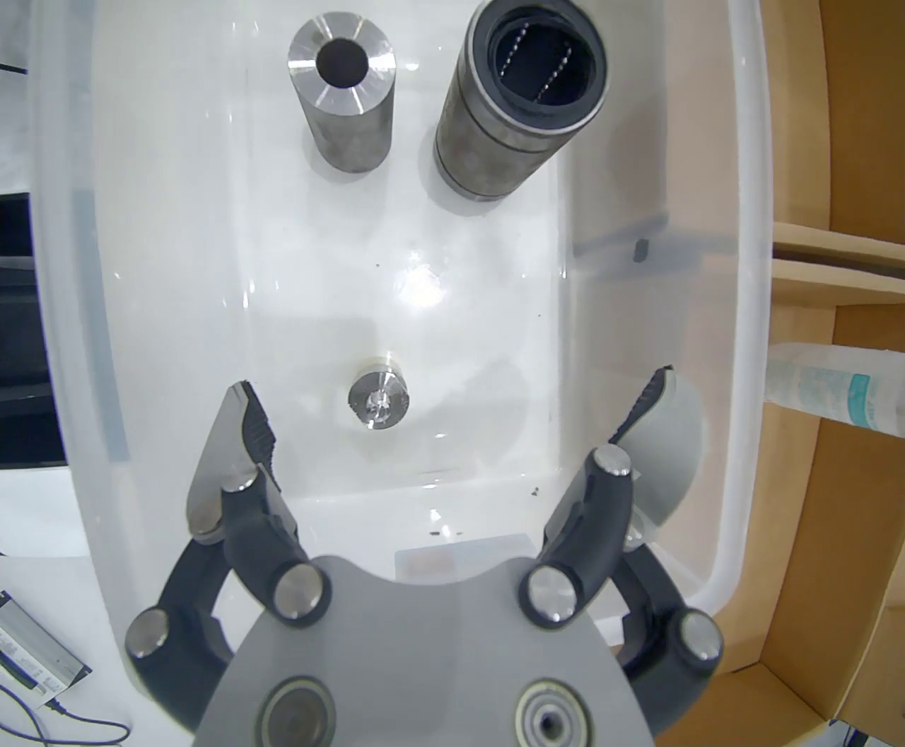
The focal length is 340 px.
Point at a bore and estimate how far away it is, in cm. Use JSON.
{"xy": [342, 64], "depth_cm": 11.9}
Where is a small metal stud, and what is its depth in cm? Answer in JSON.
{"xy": [380, 400], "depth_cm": 13.5}
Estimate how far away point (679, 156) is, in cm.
11.3
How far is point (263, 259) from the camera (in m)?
0.17
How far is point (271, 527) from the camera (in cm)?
7.2
